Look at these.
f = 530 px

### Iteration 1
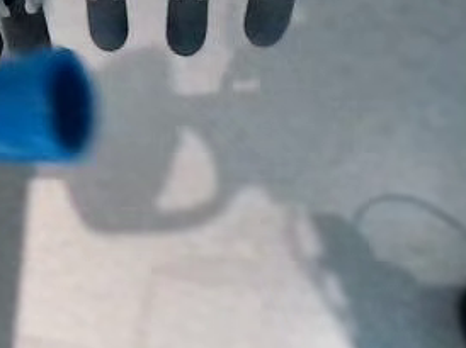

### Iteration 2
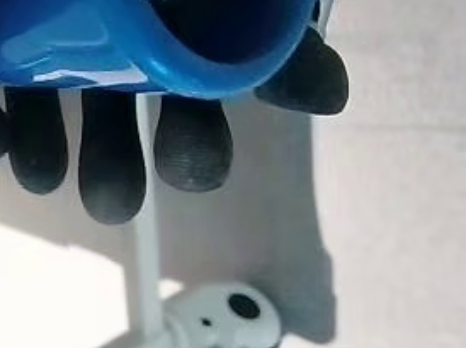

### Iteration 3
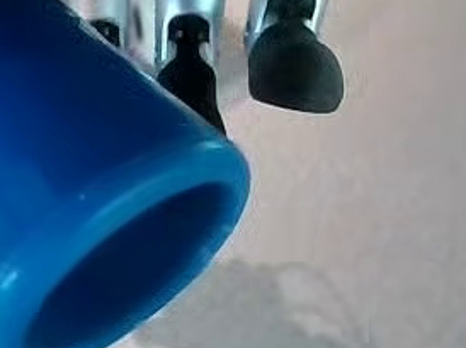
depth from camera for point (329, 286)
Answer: Around 0.455 meters
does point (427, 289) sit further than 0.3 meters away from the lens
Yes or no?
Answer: Yes
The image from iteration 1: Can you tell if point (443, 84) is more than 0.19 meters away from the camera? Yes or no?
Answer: Yes
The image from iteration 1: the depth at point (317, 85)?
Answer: Around 0.464 meters
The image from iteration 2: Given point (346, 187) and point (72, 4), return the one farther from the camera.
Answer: Point (346, 187)
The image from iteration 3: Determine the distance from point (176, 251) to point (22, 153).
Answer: Around 0.032 meters
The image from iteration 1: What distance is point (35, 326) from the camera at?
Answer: Around 0.508 meters
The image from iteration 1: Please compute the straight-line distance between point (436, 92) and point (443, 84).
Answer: Around 0.008 meters
